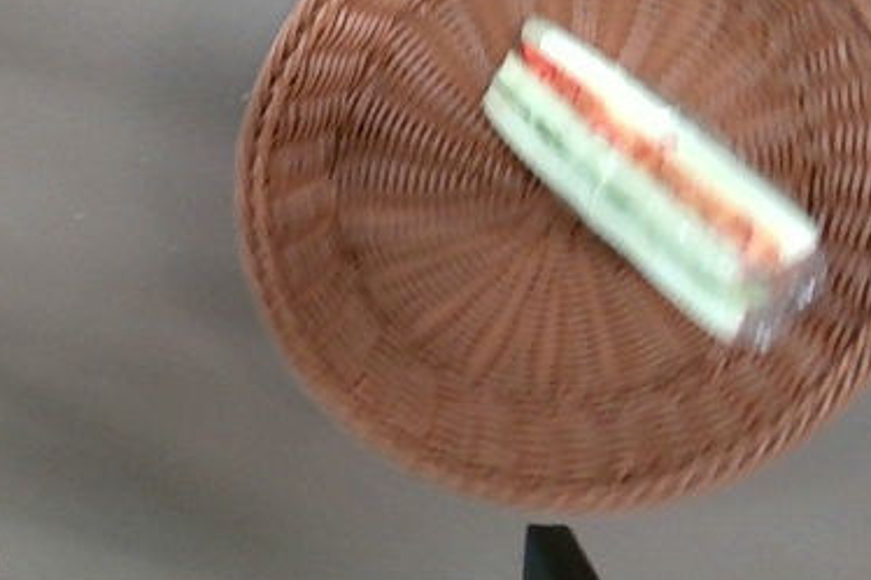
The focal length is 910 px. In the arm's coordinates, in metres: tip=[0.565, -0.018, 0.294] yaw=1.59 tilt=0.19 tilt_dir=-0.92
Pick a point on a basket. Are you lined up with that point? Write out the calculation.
Basket: pixel (443, 303)
Where the gripper would land: (392, 194)
Gap right in the picture: about 0.025 m
Gap up in the picture: about -0.055 m
Picture right, in the arm's axes = (cos(yaw), sin(yaw)) = (cos(1.59), sin(1.59)) = (-0.019, 1.000)
Picture up, in the arm's axes = (-sin(yaw), cos(yaw)) = (-1.000, -0.019)
Move = gap right * picture right + gap up * picture up = 0.025 * (-0.019, 1.000) + (-0.055) * (-1.000, -0.019) = (0.055, 0.026) m
Target = tip + move = (0.565, -0.018) + (0.055, 0.026) = (0.620, 0.008) m
Distance to move = sqrt(0.055^2 + 0.026^2) = 0.061 m
Lined up (within 0.02 m)? 0.061 >= 0.02, so no
